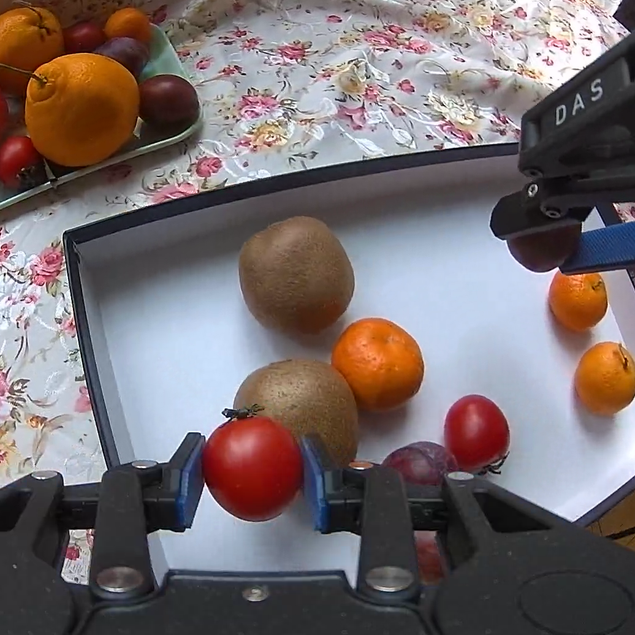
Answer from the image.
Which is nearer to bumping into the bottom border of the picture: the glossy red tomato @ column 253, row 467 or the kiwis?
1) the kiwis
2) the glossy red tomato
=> 2) the glossy red tomato
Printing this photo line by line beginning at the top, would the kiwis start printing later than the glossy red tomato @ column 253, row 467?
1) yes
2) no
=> 2) no
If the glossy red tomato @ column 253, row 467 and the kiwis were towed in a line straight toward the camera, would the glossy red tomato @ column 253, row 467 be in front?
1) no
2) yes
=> 2) yes
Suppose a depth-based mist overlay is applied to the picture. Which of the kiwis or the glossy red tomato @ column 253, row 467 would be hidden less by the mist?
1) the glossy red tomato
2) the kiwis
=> 1) the glossy red tomato
